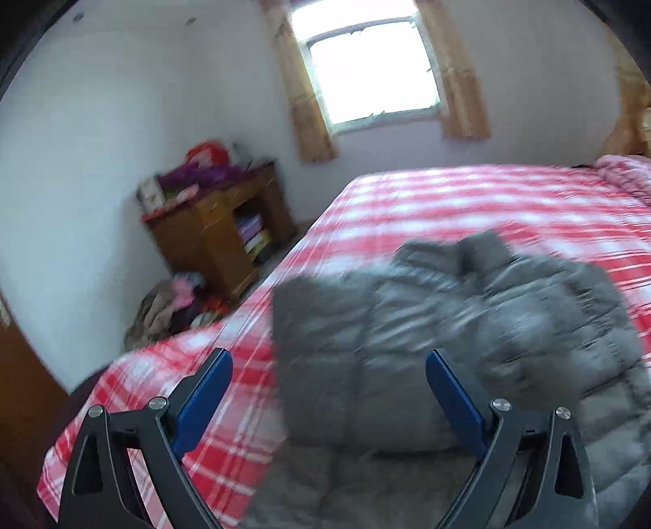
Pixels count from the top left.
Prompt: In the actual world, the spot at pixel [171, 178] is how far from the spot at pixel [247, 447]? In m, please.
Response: 1.674m

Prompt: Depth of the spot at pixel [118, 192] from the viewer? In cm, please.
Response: 124.3cm

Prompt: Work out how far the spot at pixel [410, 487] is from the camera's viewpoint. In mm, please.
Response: 134mm

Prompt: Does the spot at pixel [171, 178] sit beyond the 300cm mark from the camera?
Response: Nope

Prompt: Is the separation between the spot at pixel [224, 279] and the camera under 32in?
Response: Nope

